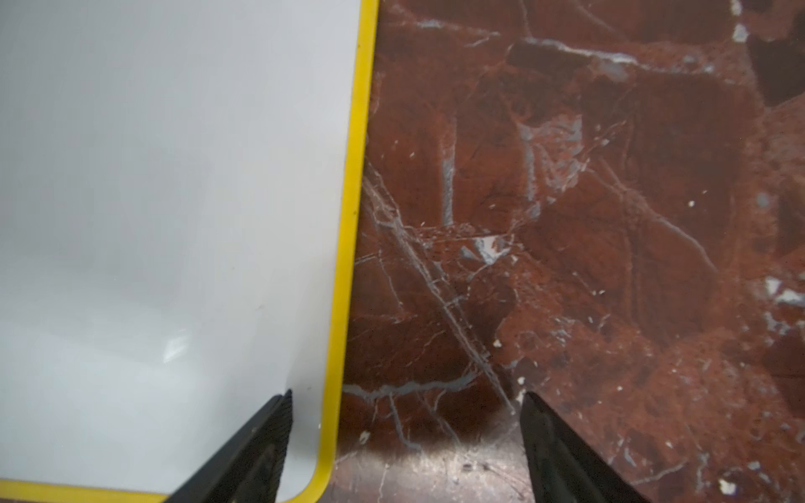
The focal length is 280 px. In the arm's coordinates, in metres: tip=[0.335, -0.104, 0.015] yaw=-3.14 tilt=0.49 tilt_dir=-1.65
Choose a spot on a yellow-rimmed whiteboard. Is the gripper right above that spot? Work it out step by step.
Yellow-rimmed whiteboard: pixel (174, 196)
Where the gripper would land: (399, 398)
Gap right in the picture ≈ -0.078 m
Gap up in the picture ≈ 0.069 m
Picture right, in the arm's axes = (cos(yaw), sin(yaw)) = (cos(-3.14), sin(-3.14)) = (-1.000, -0.002)
Picture up, in the arm's axes = (-sin(yaw), cos(yaw)) = (0.002, -1.000)
Move = gap right × picture right + gap up × picture up = -0.078 × (-1.000, -0.002) + 0.069 × (0.002, -1.000) = (0.078, -0.069) m
Target = tip + move = (0.335, -0.104) + (0.078, -0.069) = (0.413, -0.173) m
Length of the move = √(0.078² + (-0.069)²) = 0.104 m
Lined up (within 0.02 m)? 0.104 ≥ 0.02, so no
